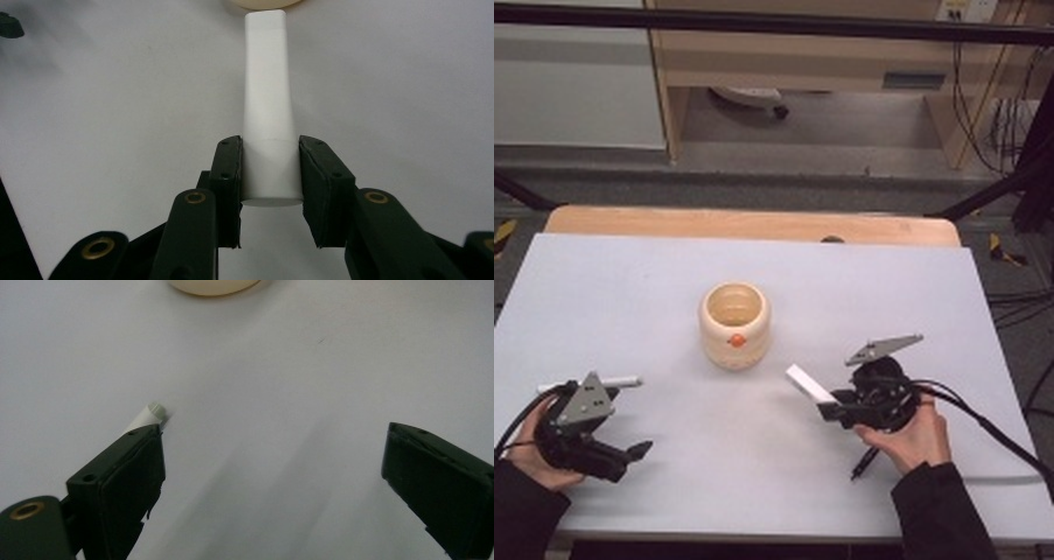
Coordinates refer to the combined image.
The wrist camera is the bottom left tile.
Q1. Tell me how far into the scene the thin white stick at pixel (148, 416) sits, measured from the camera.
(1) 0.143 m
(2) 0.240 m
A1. 1

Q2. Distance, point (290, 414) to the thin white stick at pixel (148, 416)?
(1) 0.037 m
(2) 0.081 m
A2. 2

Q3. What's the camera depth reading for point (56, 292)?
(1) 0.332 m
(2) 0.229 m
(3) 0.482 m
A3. 2

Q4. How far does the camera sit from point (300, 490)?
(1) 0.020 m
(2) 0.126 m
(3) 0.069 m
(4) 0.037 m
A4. 2

